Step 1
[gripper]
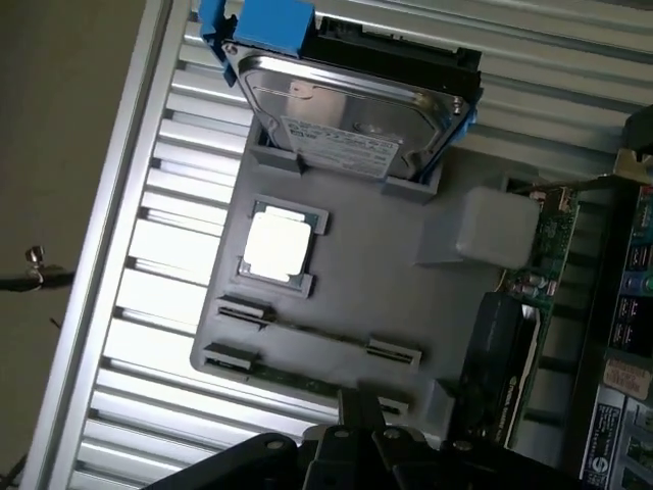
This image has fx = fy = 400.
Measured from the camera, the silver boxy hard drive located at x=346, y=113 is one hundred seventy-nine millimetres away.
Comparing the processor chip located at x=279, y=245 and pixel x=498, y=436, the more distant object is the processor chip located at x=279, y=245.
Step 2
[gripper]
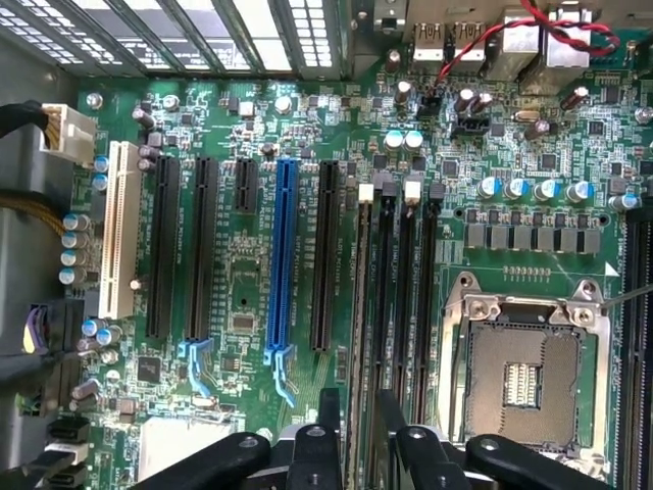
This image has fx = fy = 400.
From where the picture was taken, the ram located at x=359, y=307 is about one hundred ninety-four millimetres away.
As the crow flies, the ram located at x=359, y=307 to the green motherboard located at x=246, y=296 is fifty-seven millimetres.
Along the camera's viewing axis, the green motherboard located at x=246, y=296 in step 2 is two hundred one millimetres out.
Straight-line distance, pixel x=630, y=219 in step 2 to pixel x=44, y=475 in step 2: two hundred ninety-five millimetres.
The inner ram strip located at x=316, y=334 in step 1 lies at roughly two hundred eighty millimetres from the camera.
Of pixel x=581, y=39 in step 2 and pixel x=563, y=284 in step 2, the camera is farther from pixel x=563, y=284 in step 2.
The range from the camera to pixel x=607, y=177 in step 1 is one hundred seventy-eight millimetres.
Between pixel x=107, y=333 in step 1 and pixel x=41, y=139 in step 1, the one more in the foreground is pixel x=107, y=333 in step 1.
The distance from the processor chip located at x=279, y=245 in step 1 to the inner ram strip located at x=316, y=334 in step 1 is sixty-eight millimetres.
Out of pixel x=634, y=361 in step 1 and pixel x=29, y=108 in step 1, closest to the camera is pixel x=634, y=361 in step 1.
